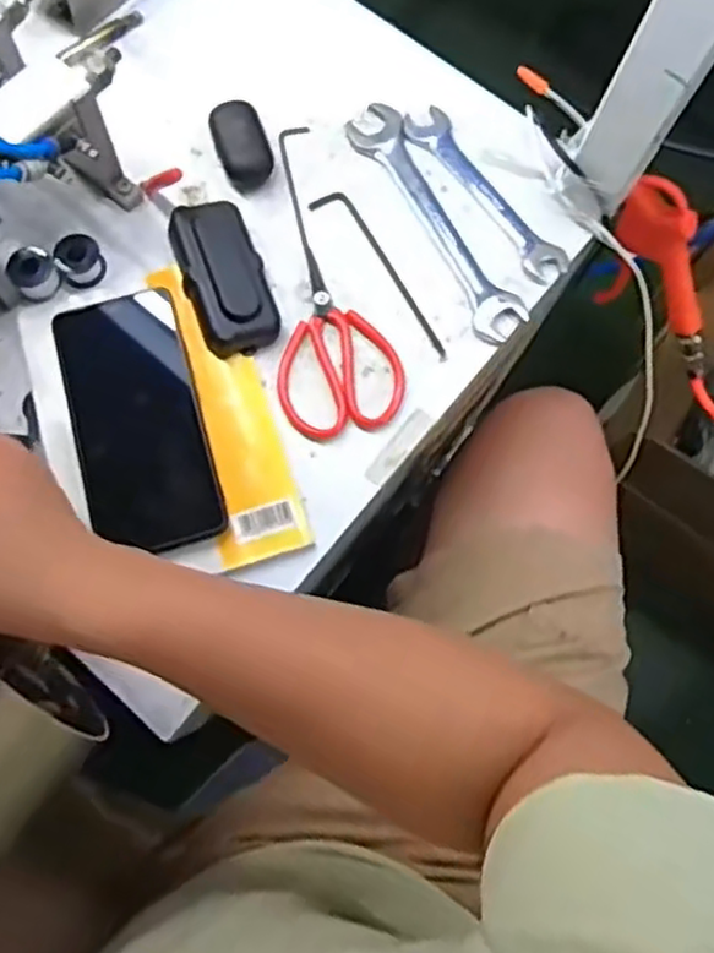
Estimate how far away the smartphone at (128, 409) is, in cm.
52.9
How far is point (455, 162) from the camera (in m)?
0.593
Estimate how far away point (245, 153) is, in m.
0.579
